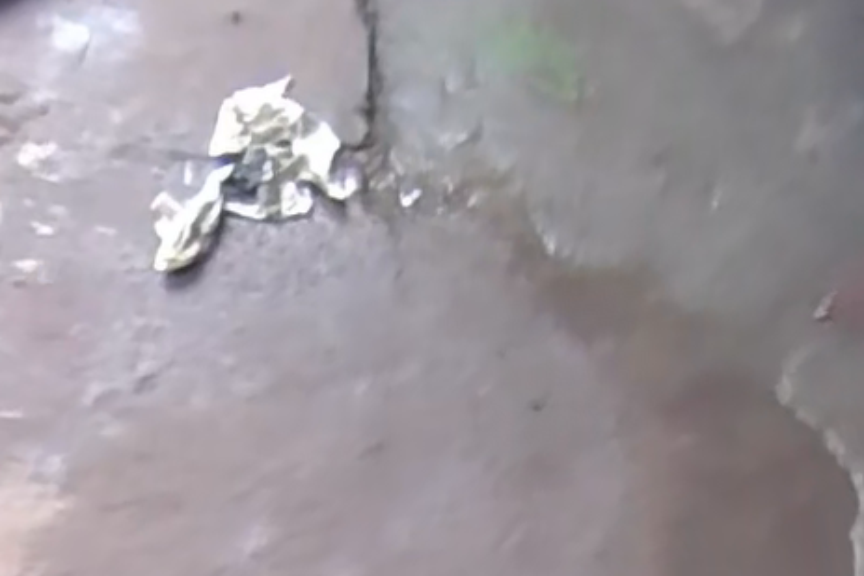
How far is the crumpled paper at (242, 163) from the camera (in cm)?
184.9
